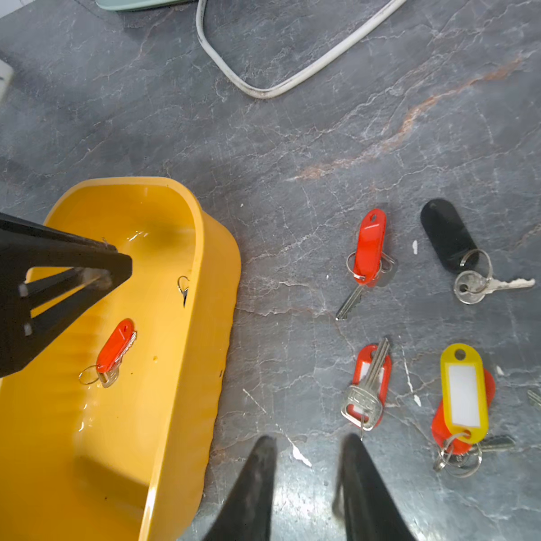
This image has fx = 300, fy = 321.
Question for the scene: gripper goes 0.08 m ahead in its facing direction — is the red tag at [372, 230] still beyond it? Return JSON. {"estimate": true}
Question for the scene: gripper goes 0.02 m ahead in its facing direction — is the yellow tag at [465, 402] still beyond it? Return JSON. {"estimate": true}
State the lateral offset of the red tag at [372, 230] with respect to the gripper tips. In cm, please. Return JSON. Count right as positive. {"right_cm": 4.1}
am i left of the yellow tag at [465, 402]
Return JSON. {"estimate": true}
